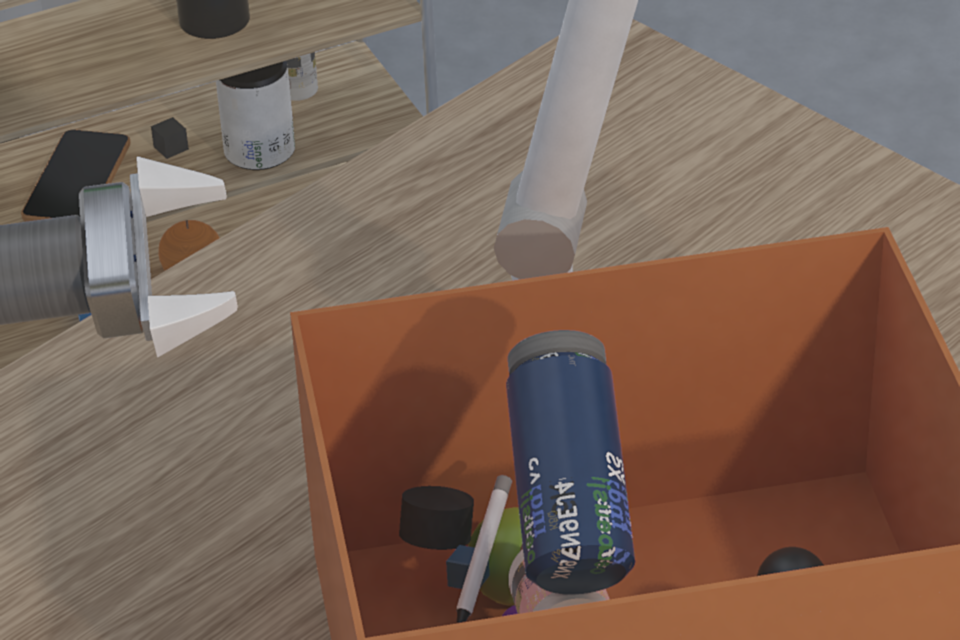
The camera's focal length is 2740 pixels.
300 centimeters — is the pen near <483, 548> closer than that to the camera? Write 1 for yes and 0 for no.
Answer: 1
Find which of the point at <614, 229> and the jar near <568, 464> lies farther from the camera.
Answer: point at <614, 229>
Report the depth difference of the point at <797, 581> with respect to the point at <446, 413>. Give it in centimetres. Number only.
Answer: -27
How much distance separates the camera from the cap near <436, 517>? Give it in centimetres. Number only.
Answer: 181
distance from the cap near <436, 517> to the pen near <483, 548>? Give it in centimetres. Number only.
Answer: 4
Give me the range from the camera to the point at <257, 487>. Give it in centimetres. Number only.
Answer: 196
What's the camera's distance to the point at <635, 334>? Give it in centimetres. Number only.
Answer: 182
